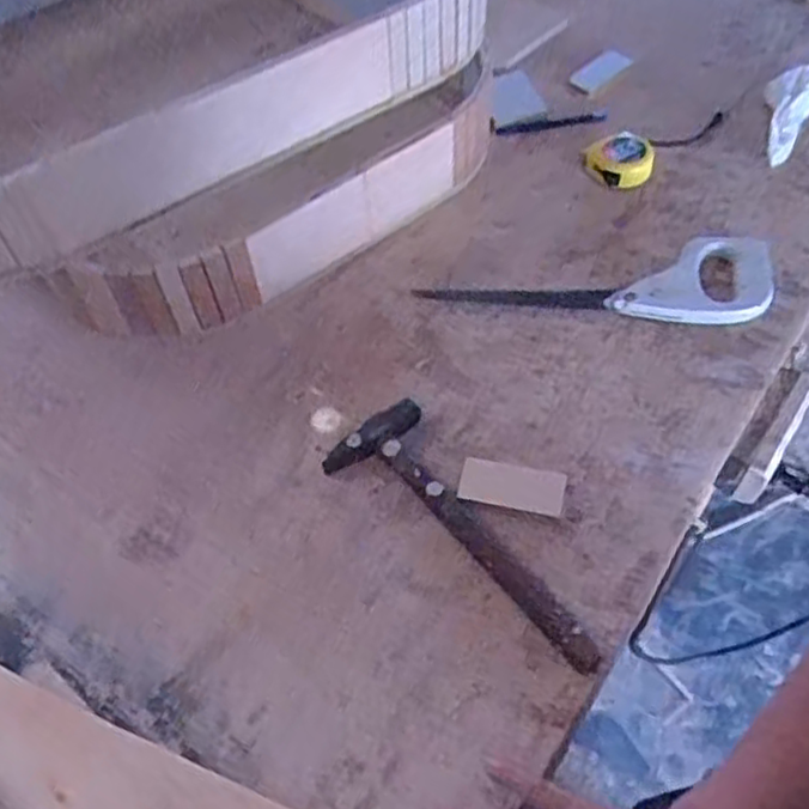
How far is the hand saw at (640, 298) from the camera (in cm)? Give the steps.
Edge pixels: (413, 292), (775, 292)
Physical size across the line of sight ≈ 36.5 cm
Size in pixels = 775 - 413 = 362 px
Focal length ≈ 830 px
Depth = focal length × physical size / size in pixels = 830 × 36.5 / 362 = 83.7 cm
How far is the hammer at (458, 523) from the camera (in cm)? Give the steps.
Edge pixels: (332, 448), (602, 660)
Physical size across the line of sight ≈ 28.5 cm
Size in pixels = √((602 - 332)² + (660 - 448)²) = 343 px
Depth = focal length × physical size / size in pixels = 830 × 28.5 / 343 = 69.0 cm
